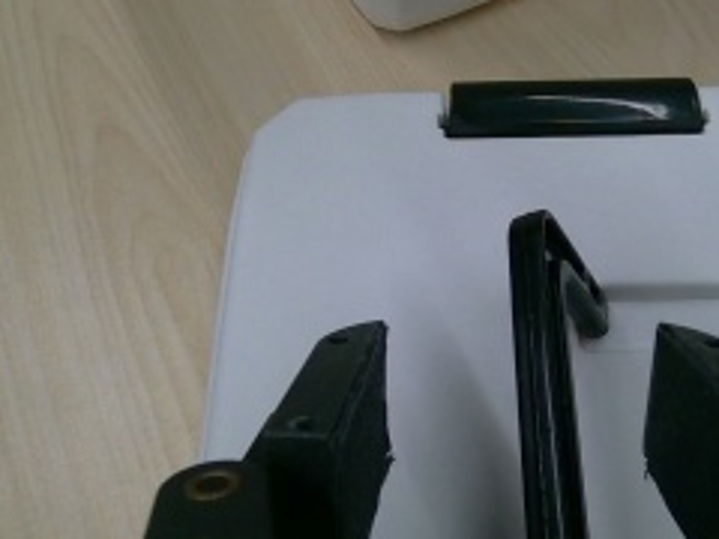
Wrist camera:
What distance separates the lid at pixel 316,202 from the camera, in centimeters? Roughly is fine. 16 centimeters
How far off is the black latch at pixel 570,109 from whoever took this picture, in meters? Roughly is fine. 0.17 meters
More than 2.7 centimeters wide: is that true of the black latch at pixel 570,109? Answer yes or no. no
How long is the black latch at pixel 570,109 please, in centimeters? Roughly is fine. 7 centimeters
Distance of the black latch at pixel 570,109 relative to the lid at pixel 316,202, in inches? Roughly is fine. 3 inches
